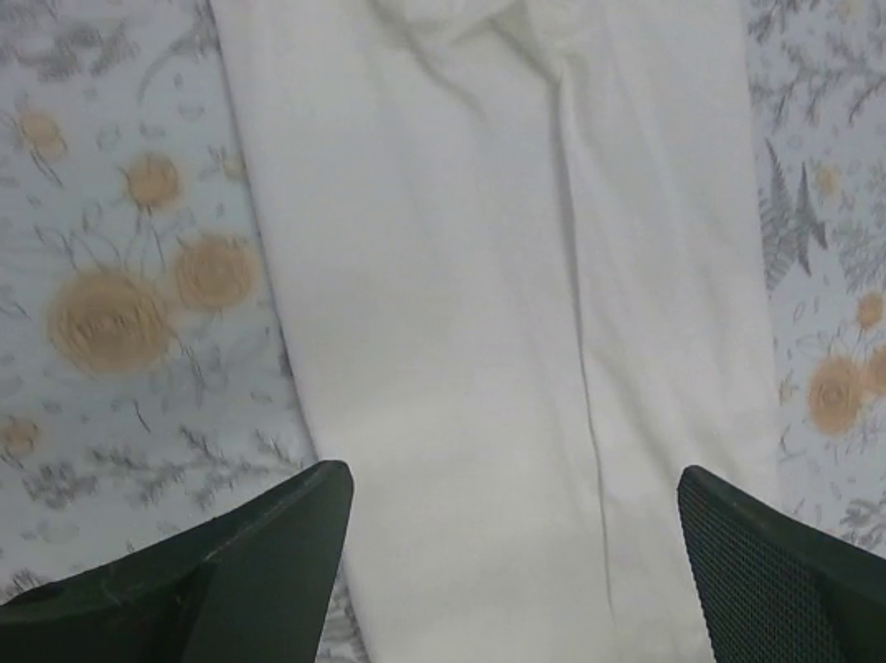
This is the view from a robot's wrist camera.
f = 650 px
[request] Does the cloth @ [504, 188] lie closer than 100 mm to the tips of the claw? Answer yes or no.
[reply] No.
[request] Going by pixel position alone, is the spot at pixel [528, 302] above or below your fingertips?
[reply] Above.
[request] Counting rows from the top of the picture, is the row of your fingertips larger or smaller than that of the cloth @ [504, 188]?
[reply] Larger.
